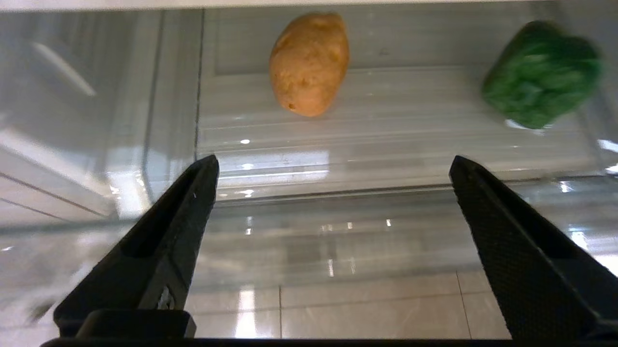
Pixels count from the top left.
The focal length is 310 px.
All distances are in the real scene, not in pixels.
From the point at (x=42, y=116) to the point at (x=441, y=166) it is 31.8 centimeters.
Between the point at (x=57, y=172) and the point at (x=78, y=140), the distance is 3.4 centimeters.
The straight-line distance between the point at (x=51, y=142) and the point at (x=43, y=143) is 0.5 centimeters.
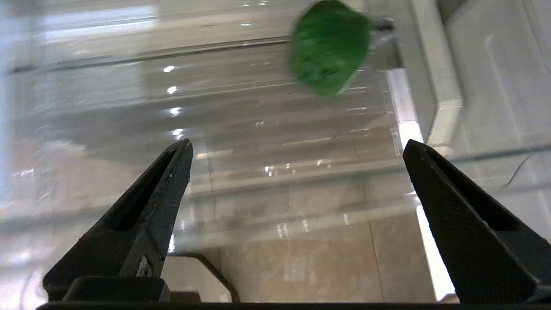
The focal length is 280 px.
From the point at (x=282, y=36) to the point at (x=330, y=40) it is 14.9 centimeters.
